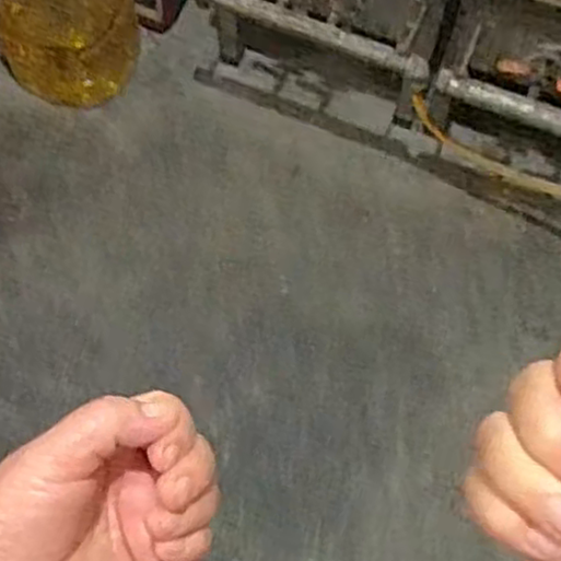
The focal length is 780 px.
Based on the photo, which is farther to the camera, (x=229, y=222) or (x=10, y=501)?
(x=229, y=222)

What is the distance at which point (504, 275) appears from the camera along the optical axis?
1.574 metres

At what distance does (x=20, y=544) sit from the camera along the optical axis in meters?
0.273

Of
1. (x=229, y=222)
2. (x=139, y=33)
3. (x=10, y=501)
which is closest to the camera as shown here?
(x=10, y=501)

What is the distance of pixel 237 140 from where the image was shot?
5.464 feet

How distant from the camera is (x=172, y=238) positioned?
5.096 feet

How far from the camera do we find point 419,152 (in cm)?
168.5

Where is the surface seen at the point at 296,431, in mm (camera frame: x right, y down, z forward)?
(29, 284, 1419)

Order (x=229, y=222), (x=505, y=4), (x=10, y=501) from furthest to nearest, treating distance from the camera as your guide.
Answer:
(x=229, y=222) > (x=505, y=4) > (x=10, y=501)

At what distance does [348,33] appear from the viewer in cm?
141.0

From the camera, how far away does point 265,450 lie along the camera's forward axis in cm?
138.3

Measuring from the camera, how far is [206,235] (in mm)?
1553

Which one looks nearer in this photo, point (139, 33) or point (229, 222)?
point (229, 222)

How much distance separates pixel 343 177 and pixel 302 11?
0.333 m

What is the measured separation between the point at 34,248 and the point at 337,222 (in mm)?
607

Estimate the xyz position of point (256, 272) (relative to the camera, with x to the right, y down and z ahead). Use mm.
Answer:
(-49, -9, 1519)

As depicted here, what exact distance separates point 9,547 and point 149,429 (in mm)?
67

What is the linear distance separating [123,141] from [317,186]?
42.0cm

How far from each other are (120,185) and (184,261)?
22.1 cm

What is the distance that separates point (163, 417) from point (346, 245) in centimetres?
128.8

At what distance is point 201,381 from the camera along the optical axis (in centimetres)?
144.2

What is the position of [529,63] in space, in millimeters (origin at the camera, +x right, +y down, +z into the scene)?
(413, -352, 1372)

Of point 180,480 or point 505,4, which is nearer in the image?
point 180,480
